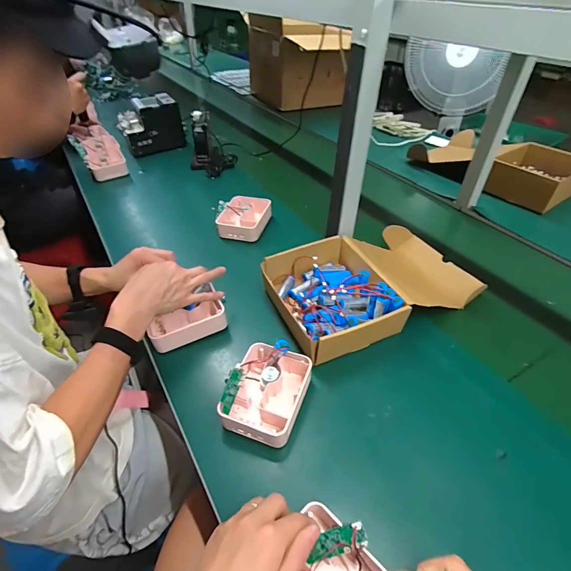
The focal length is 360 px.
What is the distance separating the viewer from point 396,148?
1.14 metres

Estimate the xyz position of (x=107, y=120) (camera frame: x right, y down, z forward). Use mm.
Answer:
(-705, -654, 1404)

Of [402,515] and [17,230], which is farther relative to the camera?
[17,230]

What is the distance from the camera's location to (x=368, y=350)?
0.58 m

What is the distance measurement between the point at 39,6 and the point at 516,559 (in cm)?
72.5

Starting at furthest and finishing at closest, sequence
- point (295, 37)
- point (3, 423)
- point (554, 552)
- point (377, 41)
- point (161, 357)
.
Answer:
1. point (295, 37)
2. point (161, 357)
3. point (377, 41)
4. point (554, 552)
5. point (3, 423)

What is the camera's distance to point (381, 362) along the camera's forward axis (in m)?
0.56

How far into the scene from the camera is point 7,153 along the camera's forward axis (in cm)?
42.8

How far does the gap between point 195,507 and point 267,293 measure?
15.20 inches

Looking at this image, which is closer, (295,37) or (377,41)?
(377,41)

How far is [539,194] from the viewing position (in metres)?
0.88

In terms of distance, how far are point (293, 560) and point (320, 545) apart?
0.165ft

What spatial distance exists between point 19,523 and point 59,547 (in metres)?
0.25

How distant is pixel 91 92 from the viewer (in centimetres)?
166.1

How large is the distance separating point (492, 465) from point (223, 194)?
88.1 centimetres

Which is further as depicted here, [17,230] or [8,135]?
[17,230]

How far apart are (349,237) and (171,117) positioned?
0.81 metres

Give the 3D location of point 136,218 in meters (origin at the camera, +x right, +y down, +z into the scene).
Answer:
(-0.417, -0.186, 0.994)

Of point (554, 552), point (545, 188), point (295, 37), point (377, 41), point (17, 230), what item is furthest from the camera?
point (295, 37)

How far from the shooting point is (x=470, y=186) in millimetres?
900

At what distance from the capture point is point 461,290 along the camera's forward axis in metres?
0.68

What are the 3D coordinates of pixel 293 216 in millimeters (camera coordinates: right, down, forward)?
(19, -173, 894)

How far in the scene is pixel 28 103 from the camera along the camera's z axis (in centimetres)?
37.7
